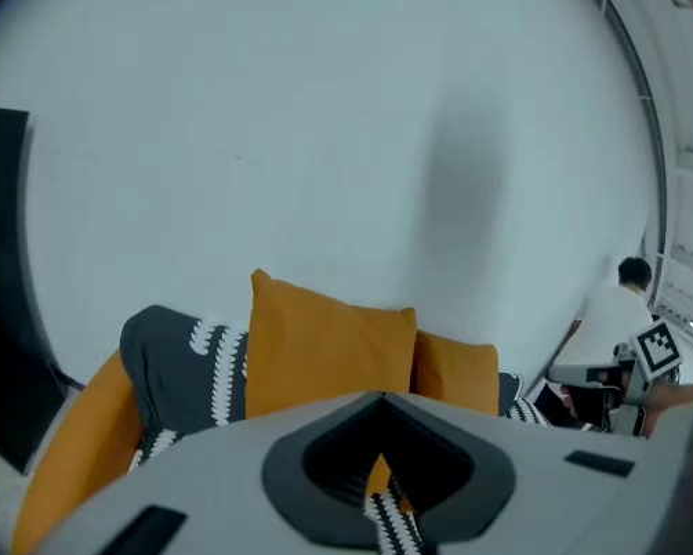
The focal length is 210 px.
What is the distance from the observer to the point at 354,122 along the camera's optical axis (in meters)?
0.353

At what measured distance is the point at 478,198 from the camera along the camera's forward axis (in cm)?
44.4

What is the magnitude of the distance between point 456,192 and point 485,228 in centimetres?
13.6

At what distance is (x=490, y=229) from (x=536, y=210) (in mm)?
210

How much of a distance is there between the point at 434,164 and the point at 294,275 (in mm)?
380

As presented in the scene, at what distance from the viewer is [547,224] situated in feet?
1.650

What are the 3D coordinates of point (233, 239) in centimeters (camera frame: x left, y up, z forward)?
(21.7, 7.5, 39.0)

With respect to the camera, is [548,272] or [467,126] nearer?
[467,126]

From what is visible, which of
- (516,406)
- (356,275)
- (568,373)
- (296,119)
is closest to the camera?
(568,373)

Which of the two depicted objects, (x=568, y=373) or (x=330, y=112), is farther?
(x=330, y=112)

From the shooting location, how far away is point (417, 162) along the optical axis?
39.7 cm

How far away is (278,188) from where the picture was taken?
374 mm

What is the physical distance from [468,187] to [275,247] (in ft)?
1.492

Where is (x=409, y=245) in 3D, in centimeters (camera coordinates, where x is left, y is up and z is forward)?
(-14.0, 7.5, 45.7)

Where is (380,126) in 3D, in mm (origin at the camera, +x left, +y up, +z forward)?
(-57, 297, 363)

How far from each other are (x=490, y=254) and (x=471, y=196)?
0.180 m

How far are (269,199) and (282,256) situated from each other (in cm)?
11.0

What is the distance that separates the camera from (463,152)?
15.79 inches

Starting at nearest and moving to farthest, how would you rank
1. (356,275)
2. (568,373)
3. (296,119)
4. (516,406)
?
1. (568,373)
2. (296,119)
3. (356,275)
4. (516,406)

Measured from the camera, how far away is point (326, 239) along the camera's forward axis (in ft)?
1.389

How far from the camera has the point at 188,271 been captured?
38.8 centimetres

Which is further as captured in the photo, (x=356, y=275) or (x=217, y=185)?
(x=356, y=275)

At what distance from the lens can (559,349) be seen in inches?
29.95
